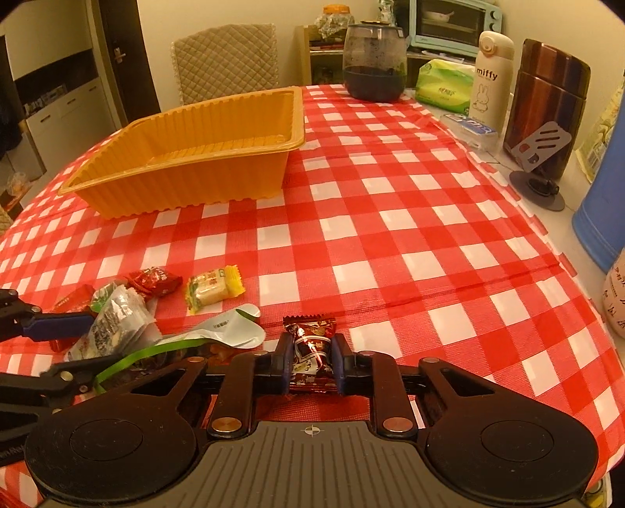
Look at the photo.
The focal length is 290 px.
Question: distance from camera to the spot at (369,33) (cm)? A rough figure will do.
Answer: 39 cm

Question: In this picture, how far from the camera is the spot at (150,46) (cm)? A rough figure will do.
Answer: 93 cm

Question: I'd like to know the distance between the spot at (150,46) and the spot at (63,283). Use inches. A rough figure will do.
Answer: 56 in

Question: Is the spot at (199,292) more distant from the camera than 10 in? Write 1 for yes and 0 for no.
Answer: 0

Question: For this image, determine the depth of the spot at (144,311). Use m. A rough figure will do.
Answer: 0.16 m

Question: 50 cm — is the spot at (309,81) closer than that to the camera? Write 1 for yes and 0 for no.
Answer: 0

